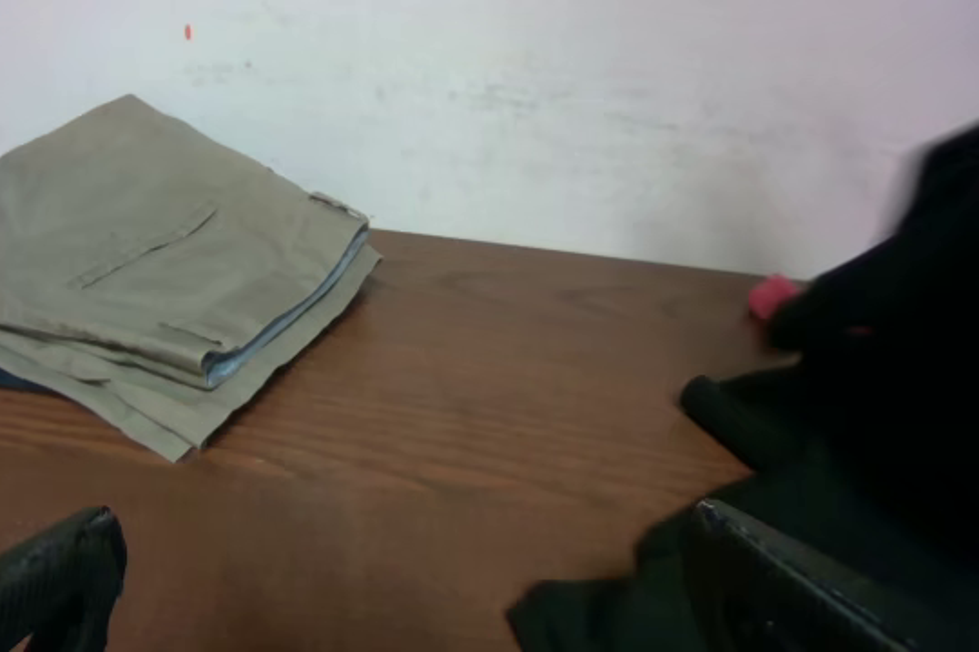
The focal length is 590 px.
Say how far the tool tip is from the black garment @ [849, 426]. (in inches) -> 15.3 inches.
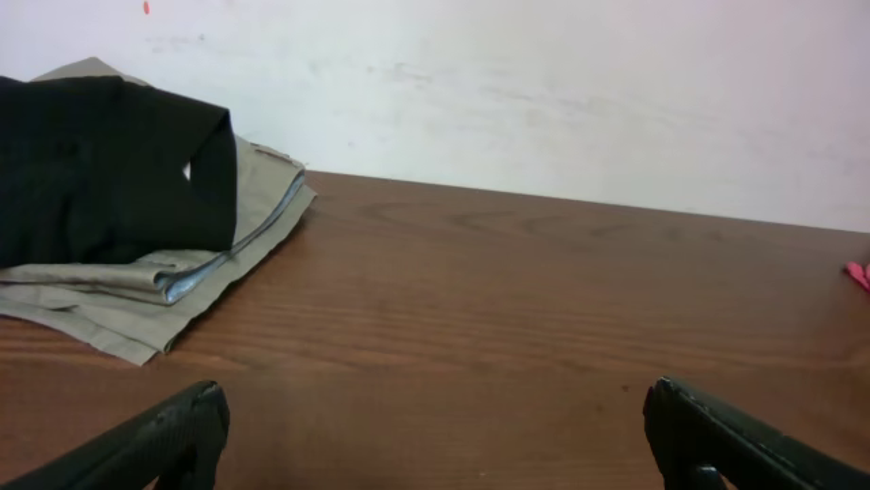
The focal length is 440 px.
Say how far the tool tip is from the black garment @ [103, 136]. (in inches) -> 14.3 inches.
